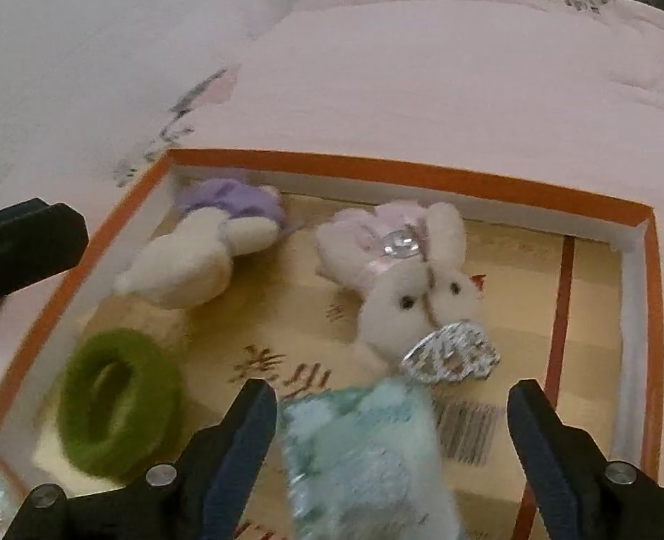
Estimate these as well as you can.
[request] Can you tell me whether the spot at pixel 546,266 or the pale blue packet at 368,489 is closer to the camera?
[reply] The nearer one is the pale blue packet at 368,489.
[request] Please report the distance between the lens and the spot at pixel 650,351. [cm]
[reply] Roughly 13cm.
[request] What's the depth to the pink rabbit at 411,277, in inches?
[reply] Roughly 6in from the viewpoint.
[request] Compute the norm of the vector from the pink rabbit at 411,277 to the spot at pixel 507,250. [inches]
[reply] About 3in apart.
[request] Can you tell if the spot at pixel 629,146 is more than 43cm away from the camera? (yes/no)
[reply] no
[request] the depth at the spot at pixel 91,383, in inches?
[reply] Somewhere near 8in.
